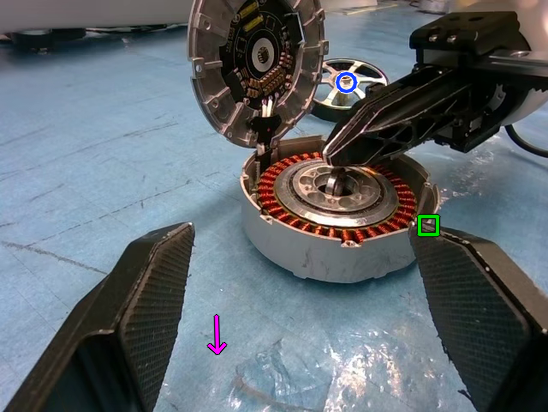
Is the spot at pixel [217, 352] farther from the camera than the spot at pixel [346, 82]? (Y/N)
N.
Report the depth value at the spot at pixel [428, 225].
Close to 3.7 inches.
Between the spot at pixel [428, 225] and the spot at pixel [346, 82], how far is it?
About 9.3 inches, straight-line.
